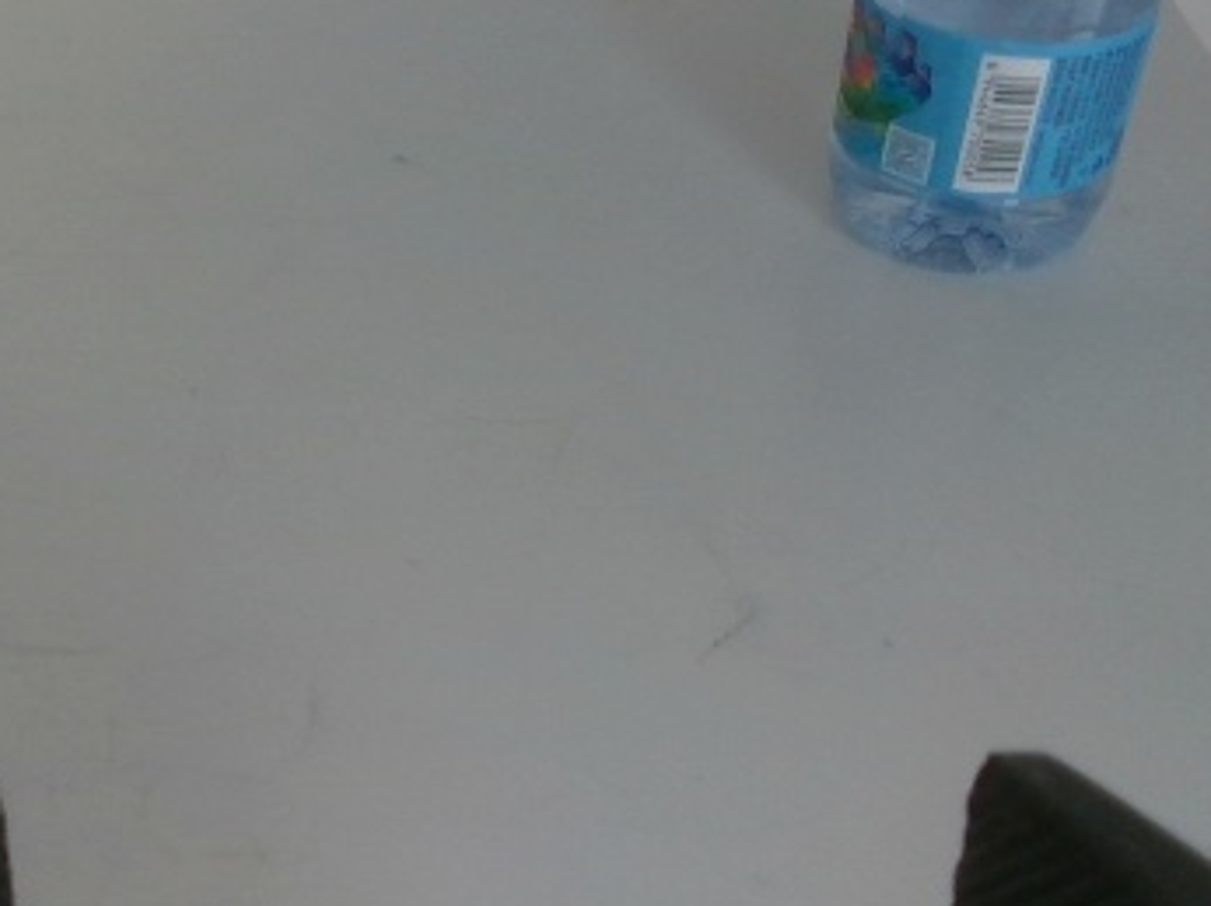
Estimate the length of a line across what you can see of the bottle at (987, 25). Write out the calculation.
True span ≈ 6.1 cm
Edge pixels: (857, 4), (1147, 52)
Span in the image = sqrt((1147 - 857)^2 + (52 - 4)^2) = 294 px
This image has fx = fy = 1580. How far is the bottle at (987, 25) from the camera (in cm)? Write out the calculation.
Distance = focal length * true span / span in the image = 1580 * 6.1 / 294 = 32.8 cm
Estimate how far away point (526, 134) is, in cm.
43.2
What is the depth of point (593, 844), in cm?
25.8
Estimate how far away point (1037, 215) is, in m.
0.364
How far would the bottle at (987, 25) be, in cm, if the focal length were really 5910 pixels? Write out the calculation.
Distance = focal length * true span / span in the image = 5910 * 6.1 / 294 = 122.6 cm
